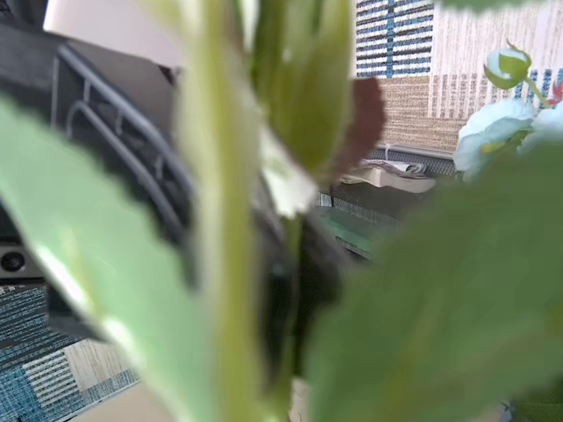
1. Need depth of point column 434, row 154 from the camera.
Approx. 58 cm.
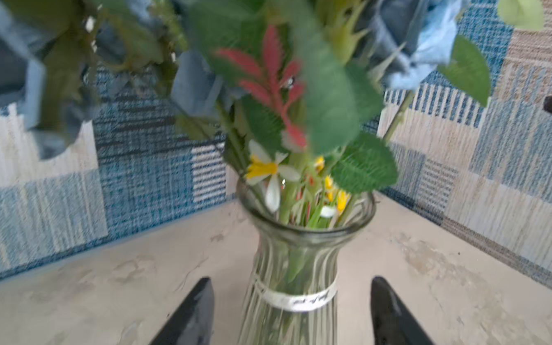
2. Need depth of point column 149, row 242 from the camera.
Approx. 45 cm.
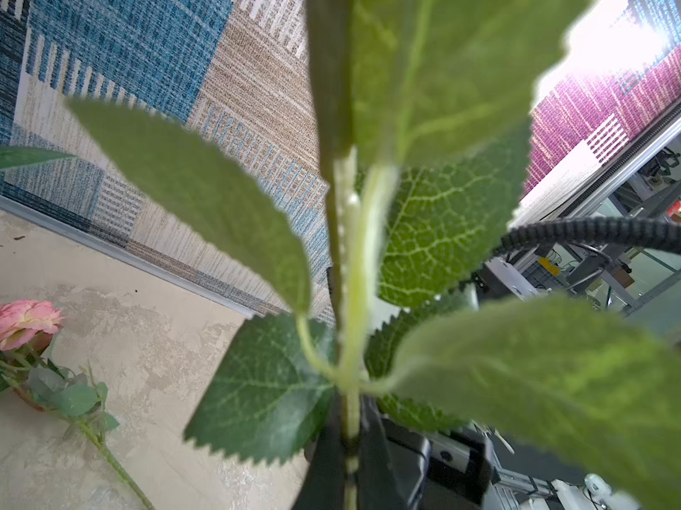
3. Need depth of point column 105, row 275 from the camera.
Approx. 49 cm.
